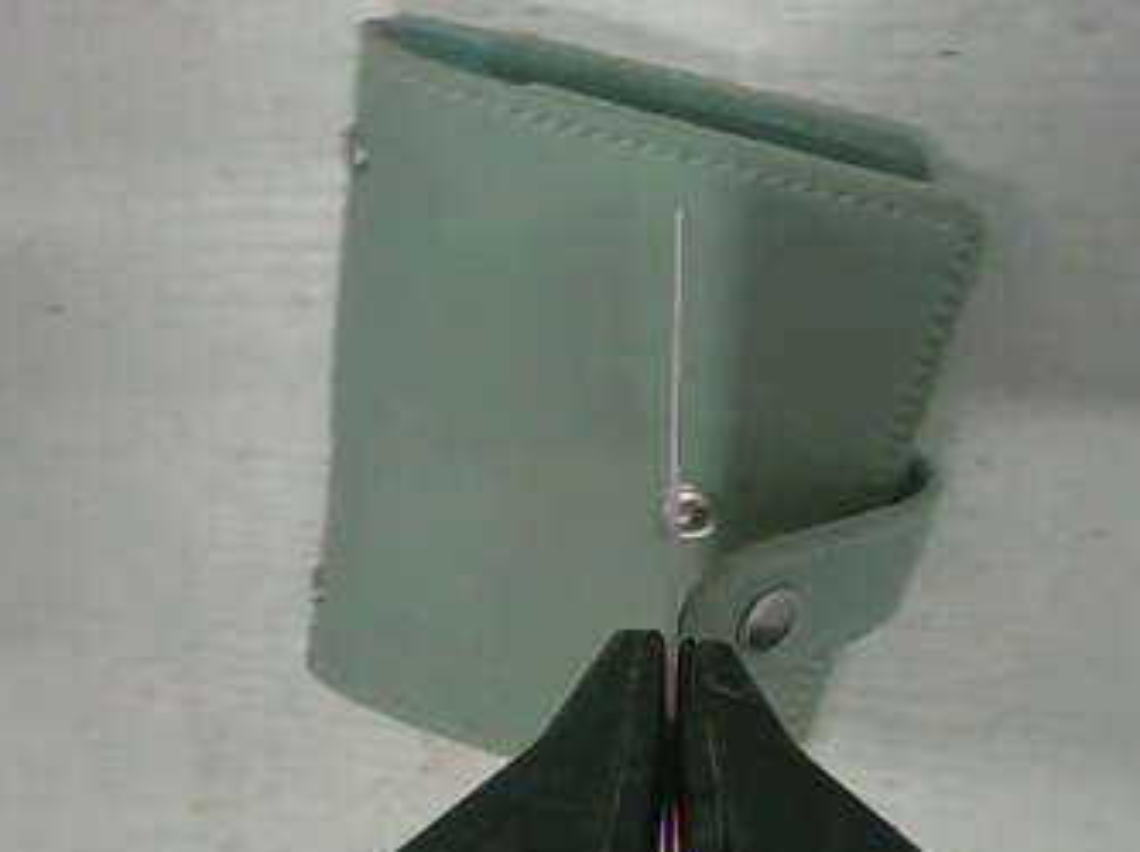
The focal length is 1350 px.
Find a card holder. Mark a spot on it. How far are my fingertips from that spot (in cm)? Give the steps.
Where the fingertips would meet: at (668, 658), depth ~ 14.9 cm
Card holder: at (522, 165), depth ~ 16.4 cm
Ahead = object depth - fingertip depth = 16.4 - 14.9 = 1.5 cm
Right of the fingertips ~ -1.8 cm
Down from the fingertips ~ -5.8 cm
Total distance = sqrt(ahead**2 + right**2 + down**2) = sqrt(1.5**2 + (-1.8)**2 + (-5.8)**2) = 6.3 cm
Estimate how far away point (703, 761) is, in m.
0.10
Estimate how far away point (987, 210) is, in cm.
17.1
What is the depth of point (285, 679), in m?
0.23
